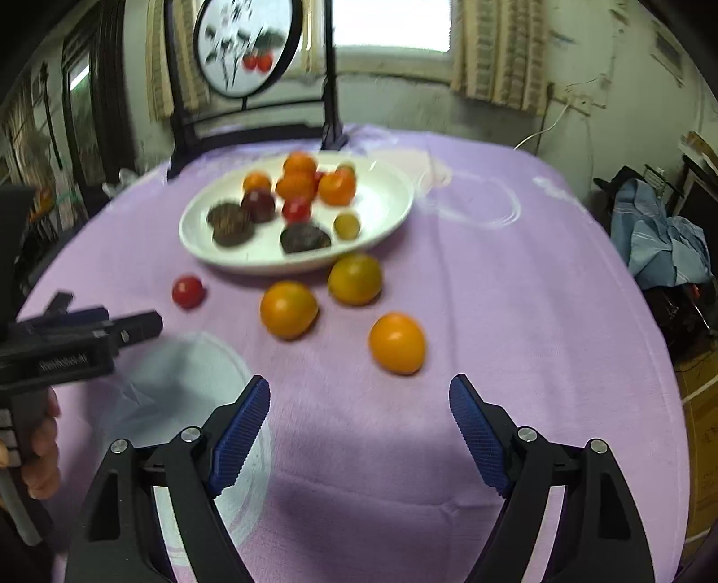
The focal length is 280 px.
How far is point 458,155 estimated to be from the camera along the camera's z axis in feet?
1.338

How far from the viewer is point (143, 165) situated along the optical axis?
1035mm

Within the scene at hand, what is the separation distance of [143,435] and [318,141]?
53.5 centimetres

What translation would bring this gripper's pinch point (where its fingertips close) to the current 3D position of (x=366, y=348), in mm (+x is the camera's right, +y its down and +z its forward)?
(3, -7, 59)

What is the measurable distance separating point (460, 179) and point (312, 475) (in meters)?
0.388

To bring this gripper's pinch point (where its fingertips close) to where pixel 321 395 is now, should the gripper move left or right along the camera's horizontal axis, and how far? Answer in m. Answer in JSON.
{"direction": "left", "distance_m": 0.025}

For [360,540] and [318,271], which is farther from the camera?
[318,271]

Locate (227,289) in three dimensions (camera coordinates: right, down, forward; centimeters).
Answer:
(-11.7, -1.4, 22.3)

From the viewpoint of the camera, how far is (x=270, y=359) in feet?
0.592

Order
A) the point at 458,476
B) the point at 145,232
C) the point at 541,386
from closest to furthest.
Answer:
1. the point at 458,476
2. the point at 541,386
3. the point at 145,232

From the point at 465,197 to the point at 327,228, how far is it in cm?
18.0

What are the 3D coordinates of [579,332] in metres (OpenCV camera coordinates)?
(0.188, 0.023, 0.183)

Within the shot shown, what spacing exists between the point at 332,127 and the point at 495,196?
0.285 meters

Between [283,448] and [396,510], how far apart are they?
0.073 metres

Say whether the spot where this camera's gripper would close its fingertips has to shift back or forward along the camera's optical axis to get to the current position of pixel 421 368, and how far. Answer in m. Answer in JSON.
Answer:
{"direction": "forward", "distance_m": 0.048}

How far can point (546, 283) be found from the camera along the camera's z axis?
0.219 meters

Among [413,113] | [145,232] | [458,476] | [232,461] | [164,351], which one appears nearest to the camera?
[232,461]

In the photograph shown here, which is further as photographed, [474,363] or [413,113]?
[413,113]

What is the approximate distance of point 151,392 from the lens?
0.514 ft

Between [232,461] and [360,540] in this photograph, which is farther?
[360,540]

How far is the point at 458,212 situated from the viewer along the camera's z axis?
291 mm

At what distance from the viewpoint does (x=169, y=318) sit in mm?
202

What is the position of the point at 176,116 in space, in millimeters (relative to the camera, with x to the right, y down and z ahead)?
(-386, -394, 378)

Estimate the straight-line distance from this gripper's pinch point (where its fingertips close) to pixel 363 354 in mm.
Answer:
56

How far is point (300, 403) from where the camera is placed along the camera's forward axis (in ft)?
0.527

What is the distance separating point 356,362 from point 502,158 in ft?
1.558

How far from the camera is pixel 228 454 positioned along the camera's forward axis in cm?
7.0
